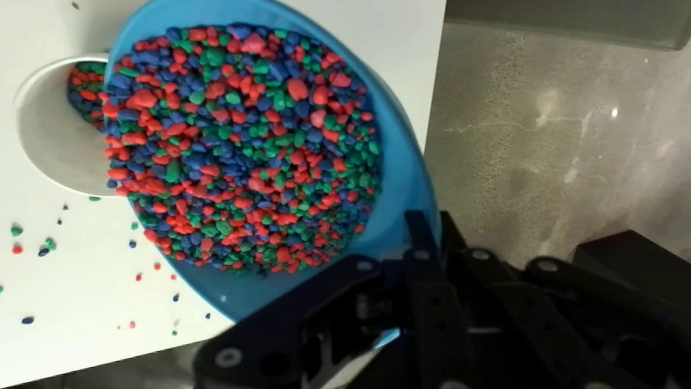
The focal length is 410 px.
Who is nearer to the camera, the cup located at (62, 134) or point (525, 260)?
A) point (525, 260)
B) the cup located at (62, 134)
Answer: B)
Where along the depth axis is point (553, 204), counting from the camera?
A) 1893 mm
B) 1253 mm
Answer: A)
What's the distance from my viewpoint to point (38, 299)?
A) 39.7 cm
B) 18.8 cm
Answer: A)
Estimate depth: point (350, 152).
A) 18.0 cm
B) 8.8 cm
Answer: A)
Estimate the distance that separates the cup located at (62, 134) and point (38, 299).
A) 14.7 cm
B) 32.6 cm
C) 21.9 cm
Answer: C)
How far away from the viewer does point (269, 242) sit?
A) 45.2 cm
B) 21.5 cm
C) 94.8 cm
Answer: B)
